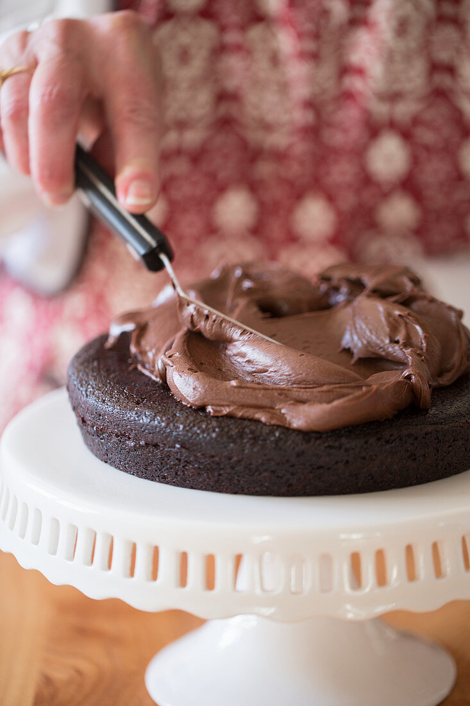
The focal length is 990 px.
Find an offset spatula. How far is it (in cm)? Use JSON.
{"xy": [134, 228], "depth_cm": 49.9}
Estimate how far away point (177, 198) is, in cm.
66.1
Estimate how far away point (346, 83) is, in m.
0.67
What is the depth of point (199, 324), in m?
0.45
